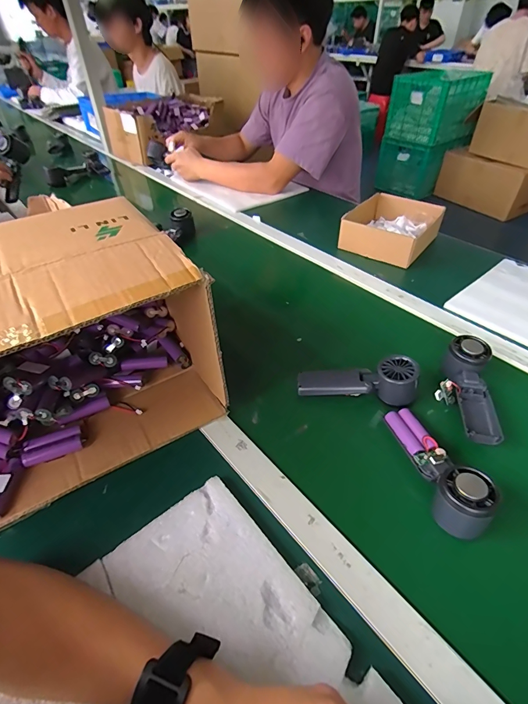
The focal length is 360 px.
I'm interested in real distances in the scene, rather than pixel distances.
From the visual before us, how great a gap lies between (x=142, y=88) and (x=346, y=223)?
161.4 centimetres

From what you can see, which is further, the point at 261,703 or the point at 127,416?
the point at 127,416

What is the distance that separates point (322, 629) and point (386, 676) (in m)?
0.061

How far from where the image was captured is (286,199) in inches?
43.47

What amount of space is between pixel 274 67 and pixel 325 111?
27.9 centimetres

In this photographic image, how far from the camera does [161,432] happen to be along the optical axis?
0.476 meters

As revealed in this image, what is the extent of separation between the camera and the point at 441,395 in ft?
1.657

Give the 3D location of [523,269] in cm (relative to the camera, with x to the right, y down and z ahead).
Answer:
(54.5, -17.3, 76.0)

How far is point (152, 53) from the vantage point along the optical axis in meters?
1.735

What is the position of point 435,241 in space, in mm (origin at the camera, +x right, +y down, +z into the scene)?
(409, -263, 865)

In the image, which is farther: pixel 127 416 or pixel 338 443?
pixel 338 443

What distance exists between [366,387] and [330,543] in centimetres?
20.9

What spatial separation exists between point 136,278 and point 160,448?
22.5 cm

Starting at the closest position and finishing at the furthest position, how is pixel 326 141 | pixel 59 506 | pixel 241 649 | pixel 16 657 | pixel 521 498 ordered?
pixel 16 657, pixel 241 649, pixel 59 506, pixel 521 498, pixel 326 141

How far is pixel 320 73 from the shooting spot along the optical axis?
1014 millimetres

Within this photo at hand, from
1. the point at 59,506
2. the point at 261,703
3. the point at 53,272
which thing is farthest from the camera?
the point at 59,506

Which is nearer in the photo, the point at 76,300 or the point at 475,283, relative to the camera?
the point at 76,300

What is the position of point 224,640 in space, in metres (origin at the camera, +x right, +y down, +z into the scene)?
(-0.034, 0.251, 0.316)

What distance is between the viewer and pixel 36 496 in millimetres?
412

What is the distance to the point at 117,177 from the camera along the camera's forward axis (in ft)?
4.677

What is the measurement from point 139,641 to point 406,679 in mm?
223

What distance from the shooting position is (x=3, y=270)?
35.3 centimetres

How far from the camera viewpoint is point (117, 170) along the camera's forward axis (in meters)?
1.412
